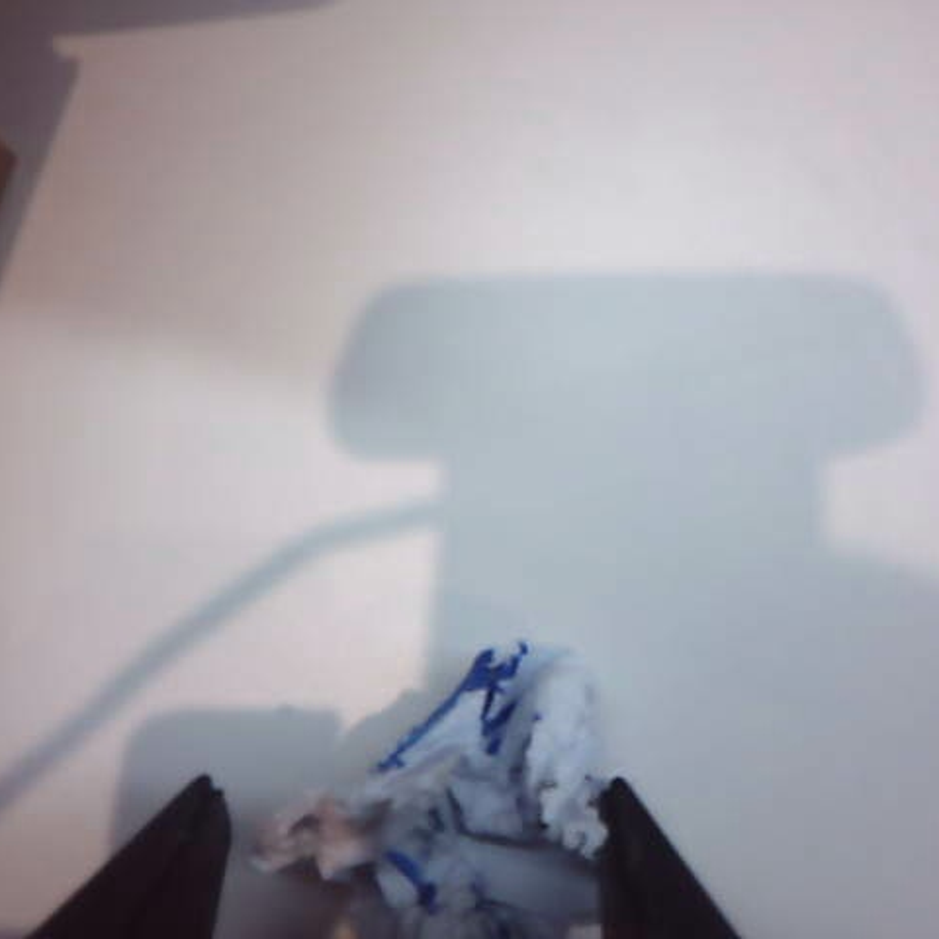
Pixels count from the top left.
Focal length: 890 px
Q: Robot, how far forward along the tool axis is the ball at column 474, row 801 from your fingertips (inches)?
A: 0.4 in.
